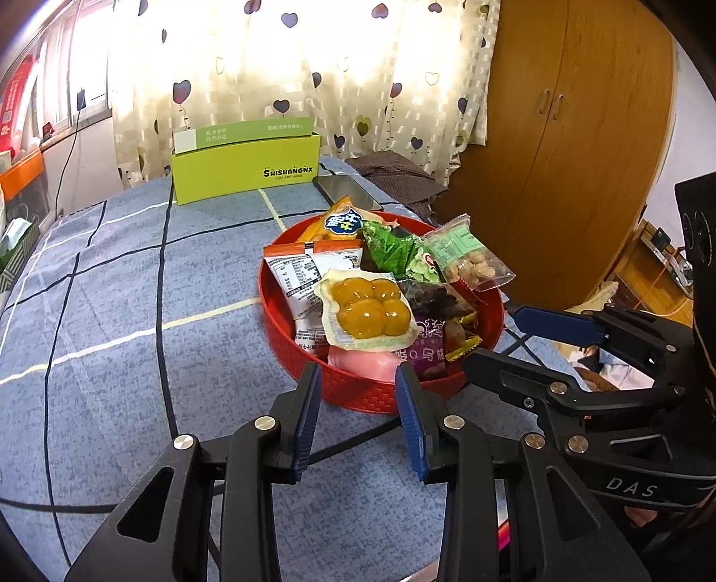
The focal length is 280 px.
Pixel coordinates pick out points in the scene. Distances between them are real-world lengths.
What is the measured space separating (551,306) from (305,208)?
891mm

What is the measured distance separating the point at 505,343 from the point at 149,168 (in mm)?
822

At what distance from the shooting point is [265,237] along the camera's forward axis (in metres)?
0.335

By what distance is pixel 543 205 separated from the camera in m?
0.724

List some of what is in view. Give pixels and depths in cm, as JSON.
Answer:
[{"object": "bench", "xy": [134, 314], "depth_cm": 21.8}]

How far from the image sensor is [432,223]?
778 mm

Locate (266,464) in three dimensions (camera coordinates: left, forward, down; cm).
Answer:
(2.5, 6.5, 4.6)

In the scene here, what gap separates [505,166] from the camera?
31.39 inches

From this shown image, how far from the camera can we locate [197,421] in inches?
6.53

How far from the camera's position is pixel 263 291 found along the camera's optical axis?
0.196 meters

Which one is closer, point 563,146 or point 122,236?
point 122,236

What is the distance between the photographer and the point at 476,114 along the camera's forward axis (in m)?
0.778

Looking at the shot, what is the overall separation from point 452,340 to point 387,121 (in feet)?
2.876

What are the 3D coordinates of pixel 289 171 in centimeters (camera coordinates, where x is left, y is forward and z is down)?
(12.2, 45.4, -23.6)

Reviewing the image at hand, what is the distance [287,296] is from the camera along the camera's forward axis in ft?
0.669

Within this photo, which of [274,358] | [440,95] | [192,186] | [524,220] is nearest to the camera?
[274,358]

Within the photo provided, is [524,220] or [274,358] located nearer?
[274,358]

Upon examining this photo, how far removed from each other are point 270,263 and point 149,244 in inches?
9.64
